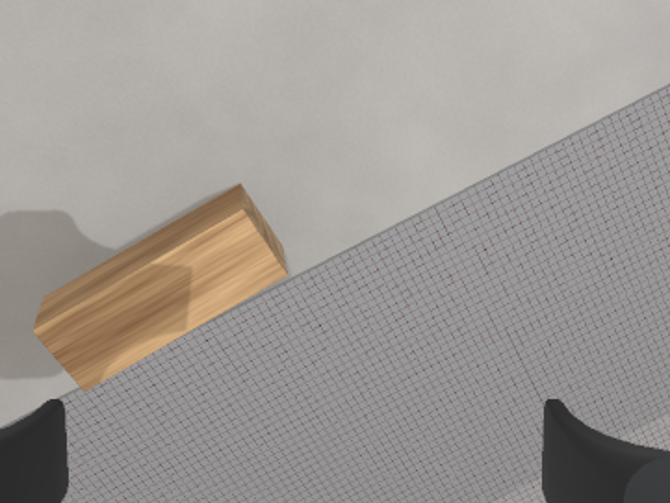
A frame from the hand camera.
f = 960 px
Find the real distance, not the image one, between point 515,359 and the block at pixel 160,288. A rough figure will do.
Approximately 1191 mm
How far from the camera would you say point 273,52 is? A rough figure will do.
Approximately 262 mm
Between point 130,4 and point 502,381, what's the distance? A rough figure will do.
Approximately 1234 mm
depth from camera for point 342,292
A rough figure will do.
Approximately 1323 mm
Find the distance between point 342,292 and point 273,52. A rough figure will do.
Approximately 1067 mm
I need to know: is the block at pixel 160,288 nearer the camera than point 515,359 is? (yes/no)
Yes
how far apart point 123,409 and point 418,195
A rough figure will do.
Approximately 1142 mm
